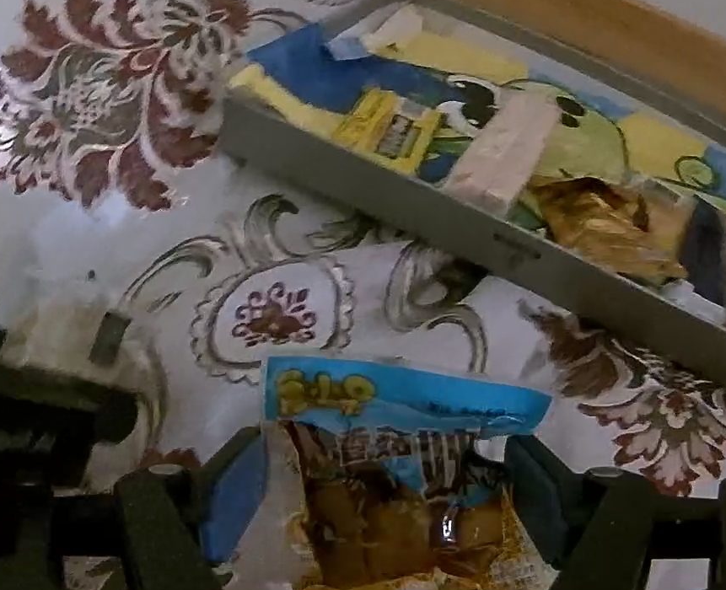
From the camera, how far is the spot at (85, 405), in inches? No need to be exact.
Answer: 5 in
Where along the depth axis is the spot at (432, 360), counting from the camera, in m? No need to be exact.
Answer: 0.26 m
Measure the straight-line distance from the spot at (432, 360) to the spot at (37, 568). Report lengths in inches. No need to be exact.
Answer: 8 in
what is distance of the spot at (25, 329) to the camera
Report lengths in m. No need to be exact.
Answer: 0.20 m
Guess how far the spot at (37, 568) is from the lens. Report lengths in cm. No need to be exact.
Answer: 6 cm
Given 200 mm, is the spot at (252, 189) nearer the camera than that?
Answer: No
